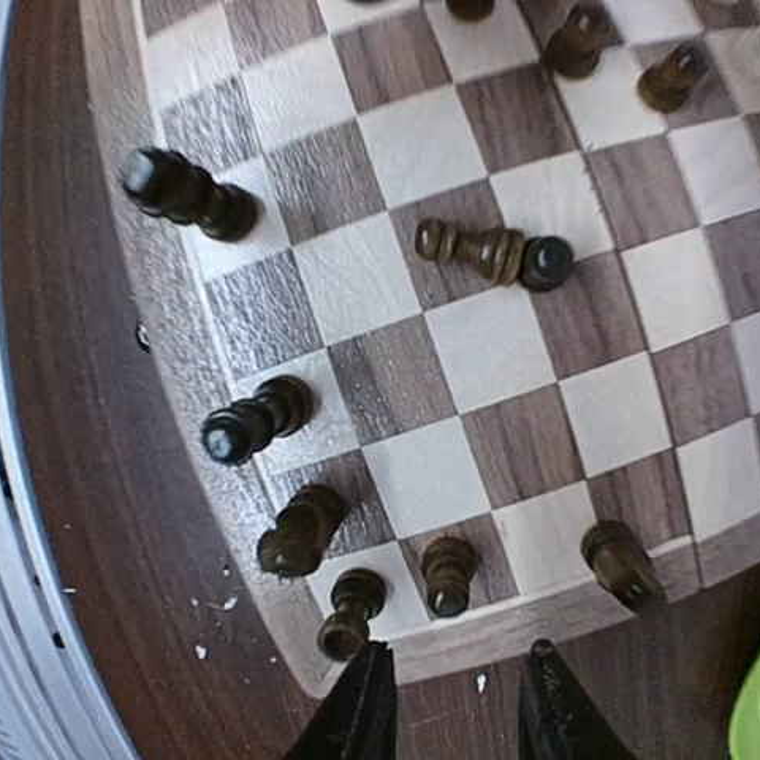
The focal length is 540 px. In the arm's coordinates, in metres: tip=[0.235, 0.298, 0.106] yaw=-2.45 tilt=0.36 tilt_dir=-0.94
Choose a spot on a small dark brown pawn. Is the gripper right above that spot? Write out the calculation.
Small dark brown pawn: pixel (361, 589)
Where the gripper would land: (452, 570)
Offset right in the picture ≈ -0.027 m
Offset up in the picture ≈ -0.010 m
Picture right, in the arm's axes = (cos(yaw), sin(yaw)) = (cos(-2.45), sin(-2.45)) = (-0.770, -0.638)
Picture up, in the arm's axes = (-sin(yaw), cos(yaw)) = (0.638, -0.770)
Move = offset right × picture right + offset up × picture up = -0.027 × (-0.770, -0.638) + (-0.010) × (0.638, -0.770) = (0.014, 0.025) m
Goal = tip + move = (0.235, 0.298) + (0.014, 0.025) = (0.249, 0.323) m
Distance to move = √(0.014² + 0.025²) = 0.029 m
Lined up (within 0.02 m)? 0.029 ≥ 0.02, so no
